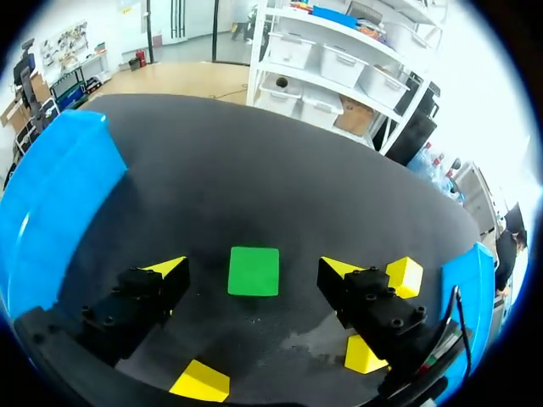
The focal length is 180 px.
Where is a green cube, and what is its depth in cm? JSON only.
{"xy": [253, 270], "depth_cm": 9.5}
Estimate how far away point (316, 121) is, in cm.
116.1
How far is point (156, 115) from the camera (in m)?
0.208
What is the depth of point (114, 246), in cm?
11.0
